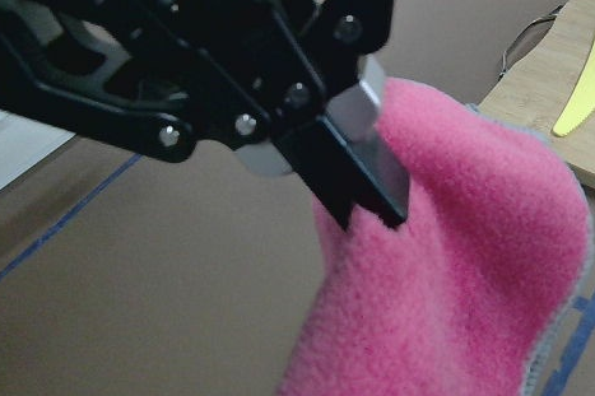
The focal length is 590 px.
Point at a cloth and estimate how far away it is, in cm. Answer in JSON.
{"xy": [427, 330], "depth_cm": 16.7}
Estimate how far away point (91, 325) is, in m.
0.436
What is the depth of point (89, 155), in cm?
56.4
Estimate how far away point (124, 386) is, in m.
0.398
